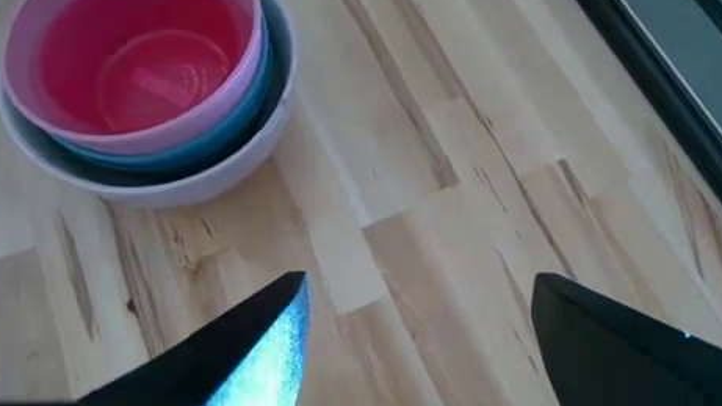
The fingertips would draw level with the pink bowl at 129,108 after a forward move of 25.0 centimeters.
I need to move sideways to line up with the pink bowl at 129,108, and the move is 18.1 centimeters left.
